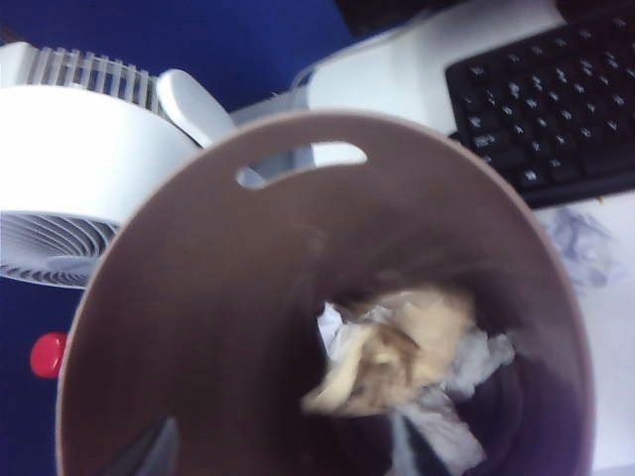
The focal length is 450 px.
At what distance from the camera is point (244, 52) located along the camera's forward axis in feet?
1.70

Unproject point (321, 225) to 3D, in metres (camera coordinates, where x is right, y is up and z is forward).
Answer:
(-0.002, 0.009, 0.281)

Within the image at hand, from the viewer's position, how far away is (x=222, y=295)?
27.6cm

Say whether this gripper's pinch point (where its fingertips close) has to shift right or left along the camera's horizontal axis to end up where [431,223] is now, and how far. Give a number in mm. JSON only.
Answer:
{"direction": "right", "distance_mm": 66}

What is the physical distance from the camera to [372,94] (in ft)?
1.54

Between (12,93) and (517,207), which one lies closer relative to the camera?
(517,207)

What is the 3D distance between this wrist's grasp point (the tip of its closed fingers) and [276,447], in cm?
22.1

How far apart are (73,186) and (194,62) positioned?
0.28m

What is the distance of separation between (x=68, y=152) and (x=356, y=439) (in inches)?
11.96

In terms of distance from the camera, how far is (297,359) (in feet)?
1.12

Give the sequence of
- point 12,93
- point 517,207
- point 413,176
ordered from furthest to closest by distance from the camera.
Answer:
point 12,93, point 413,176, point 517,207

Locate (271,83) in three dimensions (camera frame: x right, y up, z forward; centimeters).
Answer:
(-6.8, 19.4, 56.3)

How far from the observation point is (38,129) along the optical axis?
1.001 feet

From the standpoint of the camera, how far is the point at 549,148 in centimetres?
36.1

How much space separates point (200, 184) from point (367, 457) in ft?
0.86

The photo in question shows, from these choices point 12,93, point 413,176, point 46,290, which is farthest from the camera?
point 46,290

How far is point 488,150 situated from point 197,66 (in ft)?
1.15

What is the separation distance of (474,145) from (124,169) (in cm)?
28.1

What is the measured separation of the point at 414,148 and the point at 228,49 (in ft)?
1.34

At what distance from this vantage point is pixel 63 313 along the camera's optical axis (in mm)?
472

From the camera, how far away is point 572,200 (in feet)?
1.18

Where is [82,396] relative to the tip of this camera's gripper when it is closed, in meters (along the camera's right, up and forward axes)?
(-0.096, -0.030, 0.101)

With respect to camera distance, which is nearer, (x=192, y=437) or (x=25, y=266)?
(x=192, y=437)

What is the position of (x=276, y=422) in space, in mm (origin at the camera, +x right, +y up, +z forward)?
(-33, -124, 305)

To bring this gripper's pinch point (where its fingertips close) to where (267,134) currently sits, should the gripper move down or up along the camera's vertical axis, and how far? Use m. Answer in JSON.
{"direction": "up", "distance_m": 0.084}

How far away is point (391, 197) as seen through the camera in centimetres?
23.8
